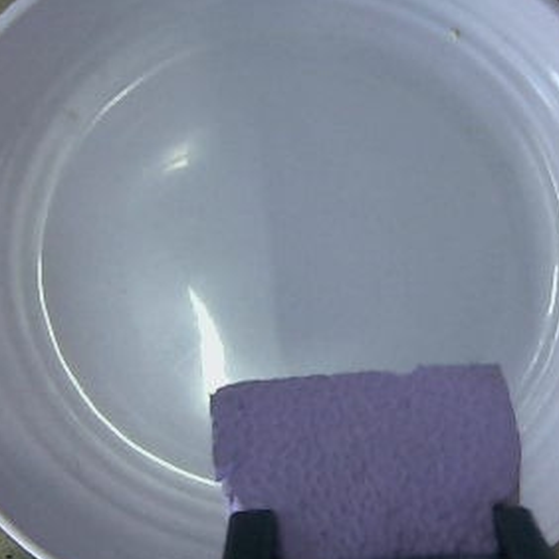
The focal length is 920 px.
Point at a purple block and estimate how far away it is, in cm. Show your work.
Position in the image: (377, 466)
Edge pixels: (222, 481), (518, 457)
Size in the image = sqrt((518 - 222)^2 + (481 - 457)^2) = 297 px
True size: about 5.3 cm
Depth = focal length * true size / size in the image = 920 * 5.3 / 297 = 16.4 cm
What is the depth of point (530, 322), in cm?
25.6
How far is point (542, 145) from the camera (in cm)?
23.8
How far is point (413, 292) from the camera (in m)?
0.25
